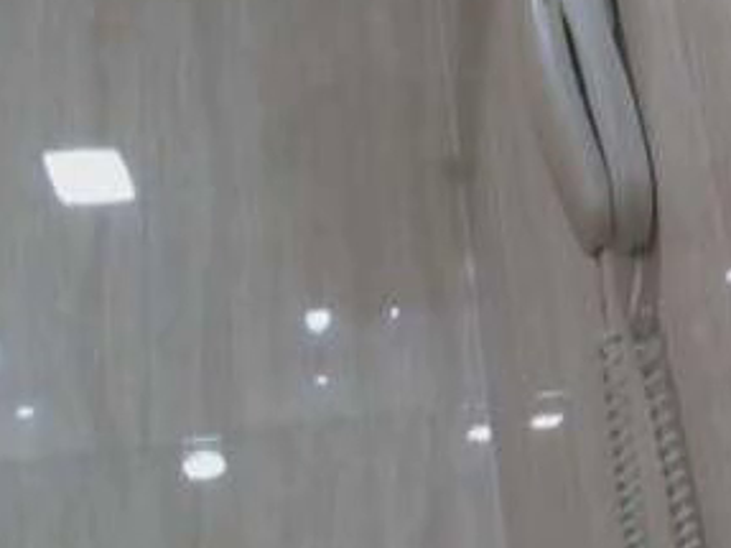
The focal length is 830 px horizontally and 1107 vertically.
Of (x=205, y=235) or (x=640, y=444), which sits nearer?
(x=640, y=444)

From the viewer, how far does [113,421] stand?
1107 mm

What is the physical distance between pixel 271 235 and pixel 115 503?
0.329 meters

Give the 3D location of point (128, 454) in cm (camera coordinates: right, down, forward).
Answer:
(-28.5, 17.1, 109.5)

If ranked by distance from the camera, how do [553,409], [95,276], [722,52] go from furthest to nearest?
[95,276] > [553,409] > [722,52]

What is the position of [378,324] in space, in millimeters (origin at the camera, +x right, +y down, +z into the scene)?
(20, 54, 1176)

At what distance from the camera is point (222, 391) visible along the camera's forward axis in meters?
1.128

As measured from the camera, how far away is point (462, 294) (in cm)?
119.1

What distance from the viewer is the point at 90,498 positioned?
3.546ft

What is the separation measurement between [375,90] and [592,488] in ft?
2.242

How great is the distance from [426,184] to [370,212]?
8.9 cm

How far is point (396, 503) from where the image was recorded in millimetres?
1106

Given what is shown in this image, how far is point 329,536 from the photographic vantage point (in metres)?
1.084

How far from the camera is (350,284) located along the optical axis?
3.906 ft

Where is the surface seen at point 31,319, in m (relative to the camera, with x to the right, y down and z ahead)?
(-0.407, 0.049, 1.149)

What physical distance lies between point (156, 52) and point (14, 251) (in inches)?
11.02

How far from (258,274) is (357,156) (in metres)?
0.195

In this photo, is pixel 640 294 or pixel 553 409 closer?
pixel 640 294

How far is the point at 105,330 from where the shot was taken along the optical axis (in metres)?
1.148

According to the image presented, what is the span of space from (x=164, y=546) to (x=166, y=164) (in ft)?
1.290

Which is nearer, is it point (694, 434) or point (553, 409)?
point (694, 434)

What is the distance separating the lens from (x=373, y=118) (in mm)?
1269

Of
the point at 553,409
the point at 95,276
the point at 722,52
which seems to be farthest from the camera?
the point at 95,276
